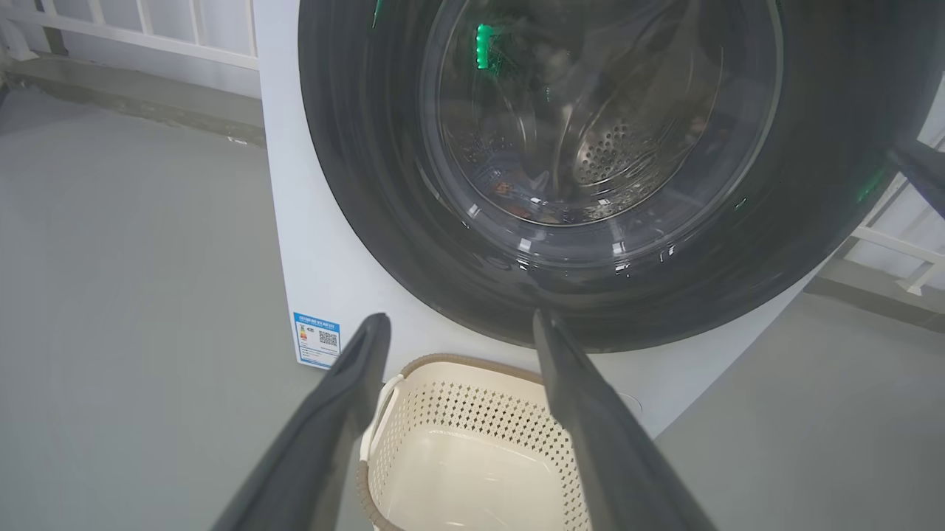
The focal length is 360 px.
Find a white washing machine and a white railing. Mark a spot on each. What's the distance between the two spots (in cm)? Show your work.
White washing machine: at (654, 198), depth ≈ 35.9 cm
White railing: at (185, 46), depth ≈ 99.5 cm
Offset across the image ≈ 114.1 cm
Depth offset = 99.5 - 35.9 = 63.6 cm
Straight-line distance = √(offset across the image² + depth offset²) = √(114.1² + 63.6²) = 130.6 cm
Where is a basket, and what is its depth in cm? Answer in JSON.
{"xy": [467, 467], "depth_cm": 50.7}
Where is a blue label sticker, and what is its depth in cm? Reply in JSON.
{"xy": [316, 330], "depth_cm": 50.8}
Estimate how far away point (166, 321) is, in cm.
58.3
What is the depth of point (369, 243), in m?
0.367
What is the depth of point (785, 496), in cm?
53.7
